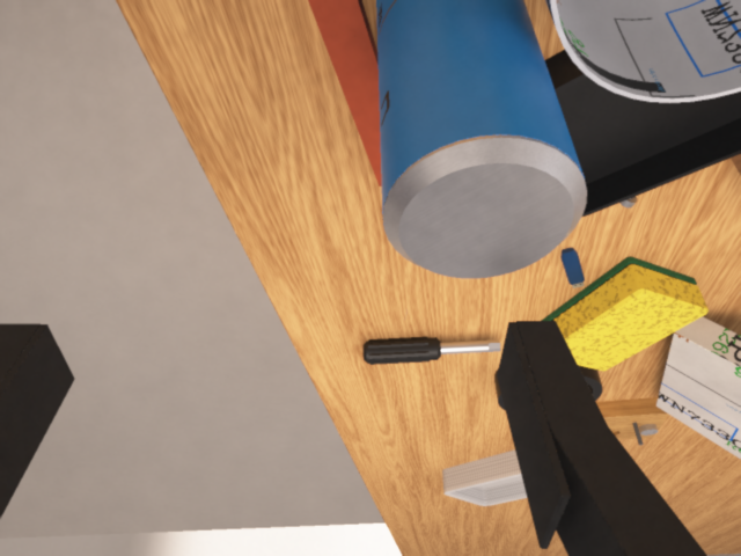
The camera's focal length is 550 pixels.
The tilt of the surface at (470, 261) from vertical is 90°.
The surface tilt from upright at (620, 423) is 90°.
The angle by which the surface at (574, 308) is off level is 87°.
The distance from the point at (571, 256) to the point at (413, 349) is 15 cm.
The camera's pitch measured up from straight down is 54°.
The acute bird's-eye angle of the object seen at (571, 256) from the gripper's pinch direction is 64°.
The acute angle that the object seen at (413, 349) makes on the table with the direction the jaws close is 6°.
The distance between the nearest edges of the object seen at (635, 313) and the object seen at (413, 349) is 3 cm.
